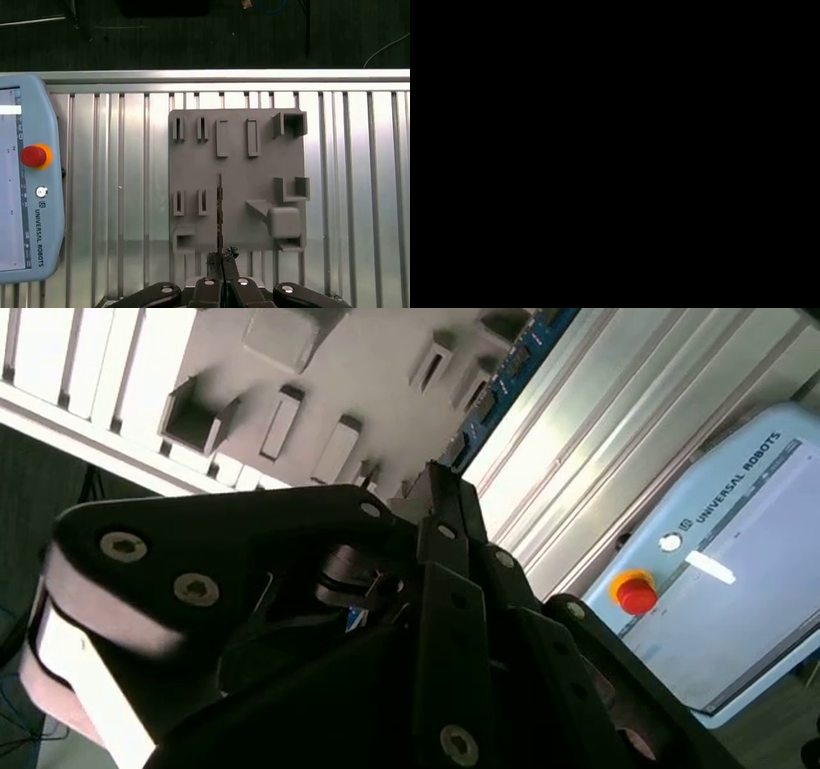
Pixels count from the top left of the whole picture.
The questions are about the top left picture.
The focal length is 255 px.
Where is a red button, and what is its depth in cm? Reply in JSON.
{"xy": [33, 155], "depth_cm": 33.7}
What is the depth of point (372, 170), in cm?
39.7
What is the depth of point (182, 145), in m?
0.390
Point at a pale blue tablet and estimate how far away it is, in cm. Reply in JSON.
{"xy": [26, 217], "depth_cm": 35.6}
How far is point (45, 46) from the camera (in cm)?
123.5
